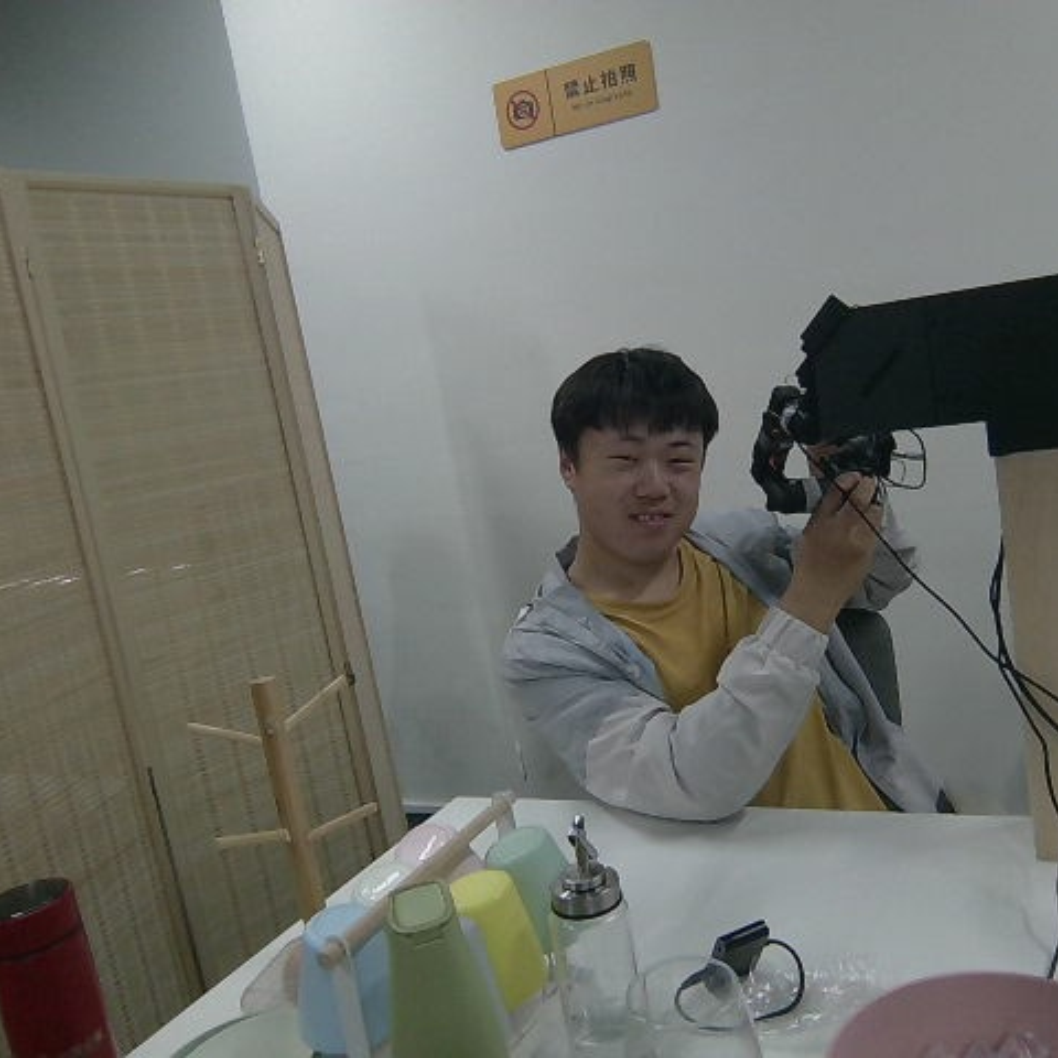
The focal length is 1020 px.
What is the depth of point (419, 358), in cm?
260.8
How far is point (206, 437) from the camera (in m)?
1.698
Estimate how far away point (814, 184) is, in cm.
217.9
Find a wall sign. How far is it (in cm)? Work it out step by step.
Location: (596, 89)
Edges: (498, 115), (654, 74)
Apparent size = √((654 - 498)² + (115 - 74)²) = 161 px
Physical size ≈ 38.7 cm
Distance from the camera = focal length × physical size / apparent size = 1020 × 38.7 / 161 = 245.2 cm
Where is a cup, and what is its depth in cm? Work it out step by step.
Location: (688, 1012)
Edges: (627, 1007), (746, 1007)
Apparent size = 746 - 627 = 119 px
Physical size ≈ 6.6 cm
Distance from the camera = focal length × physical size / apparent size = 1020 × 6.6 / 119 = 56.6 cm
